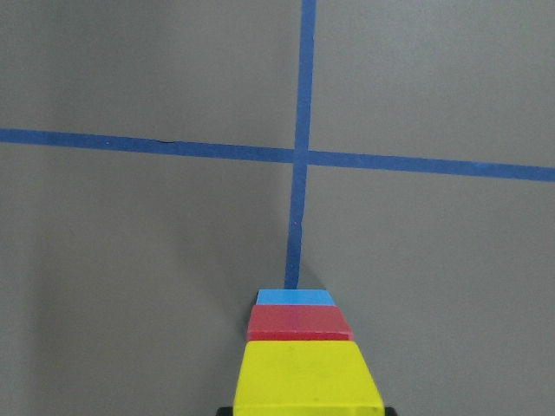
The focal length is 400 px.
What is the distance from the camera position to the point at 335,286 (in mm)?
288

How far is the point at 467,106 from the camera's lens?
28.5 centimetres

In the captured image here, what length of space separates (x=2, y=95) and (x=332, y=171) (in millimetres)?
241

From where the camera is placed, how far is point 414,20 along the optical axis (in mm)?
283

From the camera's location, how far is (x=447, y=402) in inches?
11.40

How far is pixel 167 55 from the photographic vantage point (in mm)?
284

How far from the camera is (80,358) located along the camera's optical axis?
28.9 centimetres

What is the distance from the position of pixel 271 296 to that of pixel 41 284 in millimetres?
167

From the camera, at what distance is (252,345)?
0.189 m

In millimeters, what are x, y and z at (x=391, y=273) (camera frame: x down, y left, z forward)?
(46, -81, 288)

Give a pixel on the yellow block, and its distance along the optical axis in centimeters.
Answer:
(299, 377), 16.5 centimeters

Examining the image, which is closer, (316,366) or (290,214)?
(316,366)

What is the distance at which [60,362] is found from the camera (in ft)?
0.948

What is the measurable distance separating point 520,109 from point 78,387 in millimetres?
374

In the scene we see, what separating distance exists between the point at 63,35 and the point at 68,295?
184mm

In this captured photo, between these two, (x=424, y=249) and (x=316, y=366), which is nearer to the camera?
(x=316, y=366)

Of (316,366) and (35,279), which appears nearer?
(316,366)

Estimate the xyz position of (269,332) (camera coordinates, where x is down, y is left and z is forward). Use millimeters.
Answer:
(60, 4, 198)
